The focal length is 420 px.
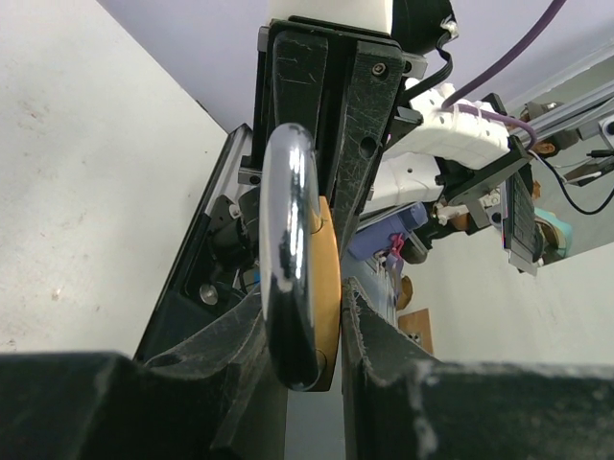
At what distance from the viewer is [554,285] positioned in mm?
2394

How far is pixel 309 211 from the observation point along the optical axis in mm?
87

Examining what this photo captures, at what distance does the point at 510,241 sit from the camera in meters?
0.67

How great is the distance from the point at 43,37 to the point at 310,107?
1.642ft

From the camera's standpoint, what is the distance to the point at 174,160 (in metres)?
0.62

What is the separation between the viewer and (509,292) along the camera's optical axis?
2544 millimetres

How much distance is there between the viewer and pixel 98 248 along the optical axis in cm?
46.4

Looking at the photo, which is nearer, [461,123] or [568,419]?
[568,419]

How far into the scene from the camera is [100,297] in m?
0.44

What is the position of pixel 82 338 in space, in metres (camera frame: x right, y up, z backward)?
(-0.218, -0.106, -0.412)

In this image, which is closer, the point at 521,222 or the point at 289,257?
the point at 289,257

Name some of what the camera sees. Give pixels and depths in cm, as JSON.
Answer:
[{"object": "shackle", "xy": [289, 259], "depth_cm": 8.1}]

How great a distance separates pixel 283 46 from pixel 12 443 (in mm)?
171

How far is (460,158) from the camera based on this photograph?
0.45 meters

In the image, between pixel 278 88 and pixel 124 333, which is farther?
pixel 124 333

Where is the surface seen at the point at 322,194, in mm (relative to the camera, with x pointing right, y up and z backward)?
(8, 17, -200)

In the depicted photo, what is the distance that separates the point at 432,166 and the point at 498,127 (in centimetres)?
9.2

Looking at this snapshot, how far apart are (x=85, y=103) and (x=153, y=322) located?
0.29m
